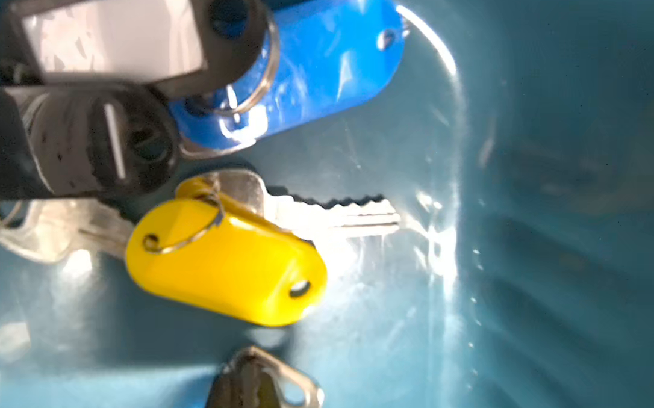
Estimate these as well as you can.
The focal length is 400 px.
Can you tell how far the silver key seen at (303, 398) is from the camera? (in inches) A rough figure will do.

5 inches.

How far is pixel (2, 234) from where the picture was taken? (in inches) A rough figure will do.

3 inches.

please estimate depth for pixel (22, 203)
(in inches) A rough figure will do.

3 inches.

Pick the nearer of pixel (319, 341) and pixel (635, 153).

Pixel (635, 153).

Give me the direct distance from pixel (133, 298) to pixel (444, 206). (in inches) A rough figure will do.

3 inches.

